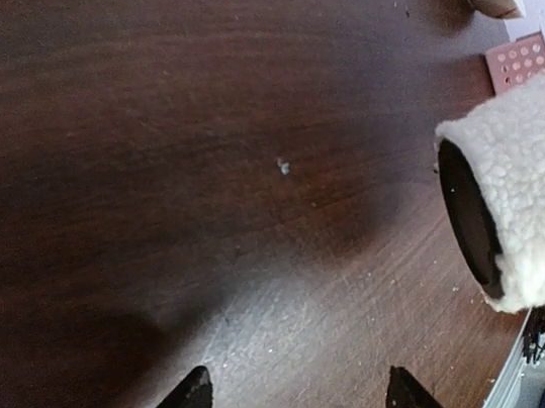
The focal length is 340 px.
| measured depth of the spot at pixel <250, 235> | 13 cm |
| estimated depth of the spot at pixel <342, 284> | 16 cm |
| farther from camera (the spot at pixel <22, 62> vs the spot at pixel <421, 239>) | The spot at pixel <421, 239> |
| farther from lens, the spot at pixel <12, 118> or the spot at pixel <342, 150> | The spot at pixel <342, 150> |
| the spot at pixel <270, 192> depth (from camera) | 14 cm |
